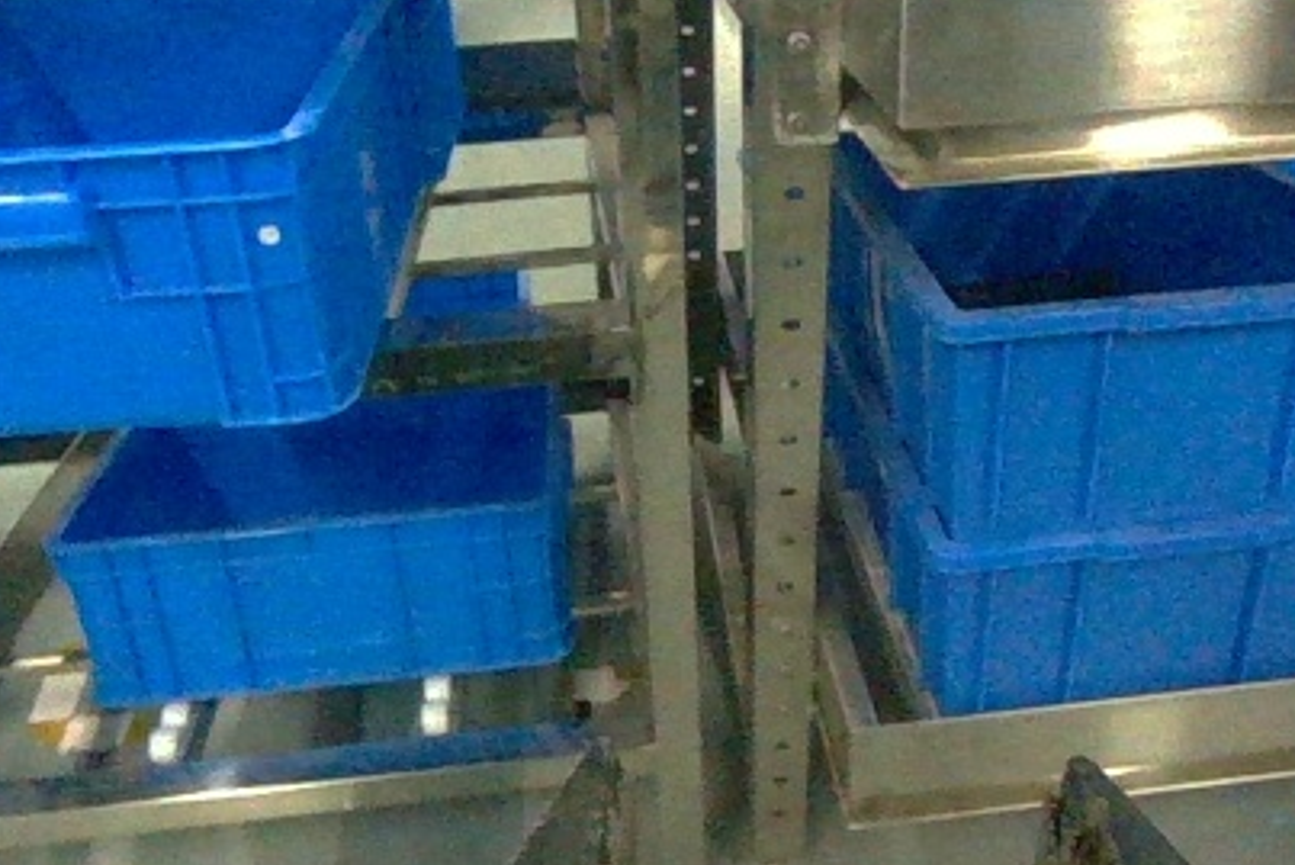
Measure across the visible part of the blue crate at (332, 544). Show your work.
True size: about 41.2 cm
Opposite edges: (61, 573), (566, 520)
Size in the image = sqrt((566 - 61)^2 + (573 - 520)^2) = 508 px
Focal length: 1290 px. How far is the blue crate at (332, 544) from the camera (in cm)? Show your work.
Depth = focal length * true size / size in the image = 1290 * 41.2 / 508 = 104.6 cm
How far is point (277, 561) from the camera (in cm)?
106.6
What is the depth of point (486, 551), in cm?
108.7
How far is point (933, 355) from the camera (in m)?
0.86
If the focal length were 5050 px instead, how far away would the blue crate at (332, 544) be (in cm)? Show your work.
Depth = focal length * true size / size in the image = 5050 * 41.2 / 508 = 409.6 cm
